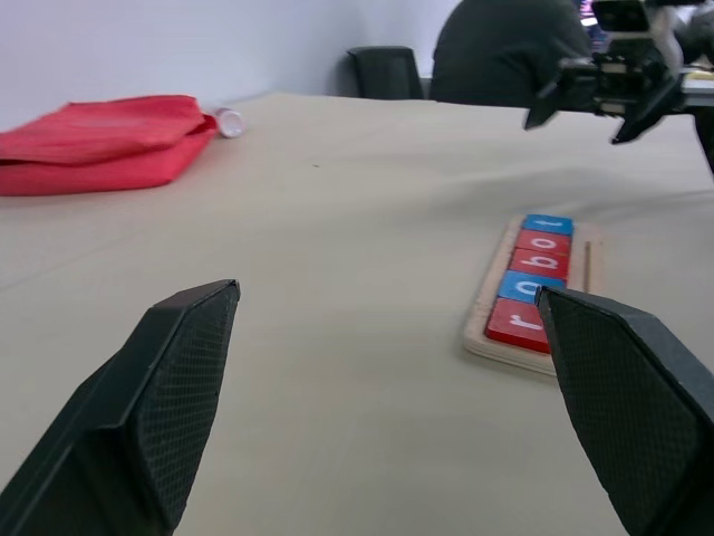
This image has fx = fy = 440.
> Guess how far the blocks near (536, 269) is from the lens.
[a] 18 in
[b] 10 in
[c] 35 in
b
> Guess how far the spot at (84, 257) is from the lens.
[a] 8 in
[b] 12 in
b
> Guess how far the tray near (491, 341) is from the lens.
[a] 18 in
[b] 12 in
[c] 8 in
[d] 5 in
c
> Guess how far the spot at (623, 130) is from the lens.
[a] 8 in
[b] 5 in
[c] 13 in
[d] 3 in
c
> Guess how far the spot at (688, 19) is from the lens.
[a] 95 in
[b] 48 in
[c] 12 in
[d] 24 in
c
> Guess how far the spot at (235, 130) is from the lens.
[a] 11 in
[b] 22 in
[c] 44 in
b
